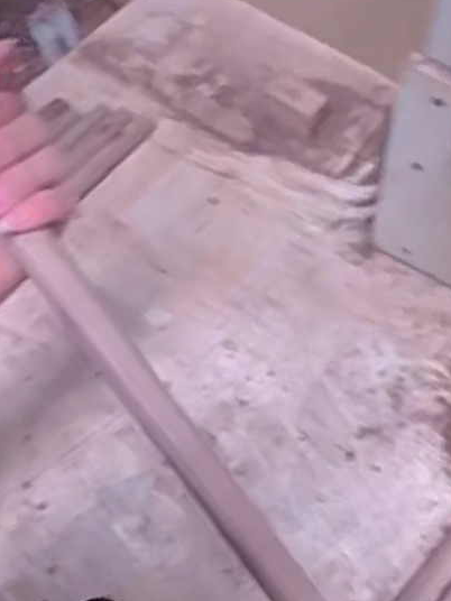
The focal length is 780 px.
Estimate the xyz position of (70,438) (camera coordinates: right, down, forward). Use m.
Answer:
(-0.123, 0.110, 0.623)

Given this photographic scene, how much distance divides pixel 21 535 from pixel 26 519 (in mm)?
12

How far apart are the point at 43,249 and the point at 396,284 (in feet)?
1.270

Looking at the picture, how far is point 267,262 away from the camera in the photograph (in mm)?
695

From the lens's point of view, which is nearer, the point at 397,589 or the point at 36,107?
the point at 397,589

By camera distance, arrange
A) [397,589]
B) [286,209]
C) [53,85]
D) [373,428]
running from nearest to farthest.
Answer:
[397,589] < [373,428] < [286,209] < [53,85]

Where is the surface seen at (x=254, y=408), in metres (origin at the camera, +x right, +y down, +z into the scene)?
(0.023, 0.087, 0.629)

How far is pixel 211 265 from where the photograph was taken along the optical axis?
69.9cm

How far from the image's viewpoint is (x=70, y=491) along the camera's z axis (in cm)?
60.4

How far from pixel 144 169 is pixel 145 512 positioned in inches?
12.71

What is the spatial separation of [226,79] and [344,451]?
407mm

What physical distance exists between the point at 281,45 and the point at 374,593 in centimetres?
55.6

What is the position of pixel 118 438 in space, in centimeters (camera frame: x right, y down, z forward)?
(-8.5, 11.0, 62.2)

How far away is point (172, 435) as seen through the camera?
400 millimetres

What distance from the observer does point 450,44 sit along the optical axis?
476 millimetres

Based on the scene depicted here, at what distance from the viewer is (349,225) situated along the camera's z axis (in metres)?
0.702

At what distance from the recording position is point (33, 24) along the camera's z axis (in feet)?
7.261

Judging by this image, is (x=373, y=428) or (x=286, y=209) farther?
(x=286, y=209)

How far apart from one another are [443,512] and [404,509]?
2.9 centimetres

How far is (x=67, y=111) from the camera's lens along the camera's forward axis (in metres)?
0.755

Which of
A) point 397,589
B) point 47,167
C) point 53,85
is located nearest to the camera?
point 47,167

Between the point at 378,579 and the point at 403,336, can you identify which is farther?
the point at 403,336

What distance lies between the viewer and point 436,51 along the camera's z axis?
486mm
